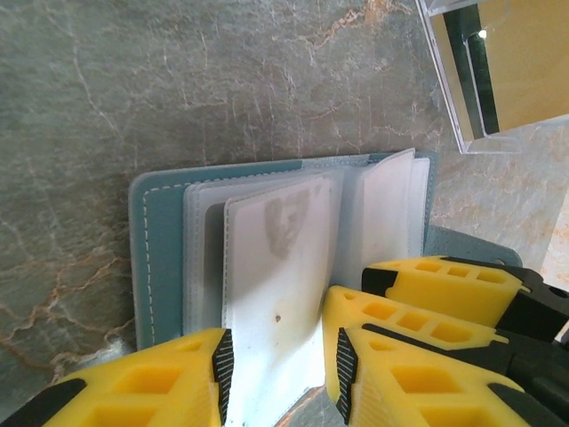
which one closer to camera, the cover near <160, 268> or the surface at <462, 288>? Of the cover near <160, 268> and the surface at <462, 288>, the shallower in depth is the cover near <160, 268>.
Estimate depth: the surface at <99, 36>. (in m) Looking through the camera, the surface at <99, 36> is about 0.073 m away.
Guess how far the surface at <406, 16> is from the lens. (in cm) The z-distance from the camera to the surface at <406, 16> is 14.4 cm.
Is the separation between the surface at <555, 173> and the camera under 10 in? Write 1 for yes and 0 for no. 0
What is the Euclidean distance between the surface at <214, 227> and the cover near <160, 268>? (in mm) The Euclidean distance from the surface at <214, 227> to the cover near <160, 268> measures 17 mm.
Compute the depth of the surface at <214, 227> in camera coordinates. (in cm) The estimated depth of the surface at <214, 227> from the camera is 9.3 cm.
